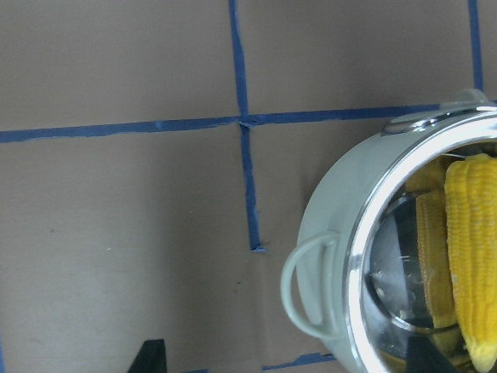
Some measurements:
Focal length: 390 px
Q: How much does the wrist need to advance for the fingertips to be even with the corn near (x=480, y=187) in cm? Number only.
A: 16.2
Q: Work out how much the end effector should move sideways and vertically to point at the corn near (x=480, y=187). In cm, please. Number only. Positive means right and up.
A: +16.7, +5.4
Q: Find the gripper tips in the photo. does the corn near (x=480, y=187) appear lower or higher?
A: higher
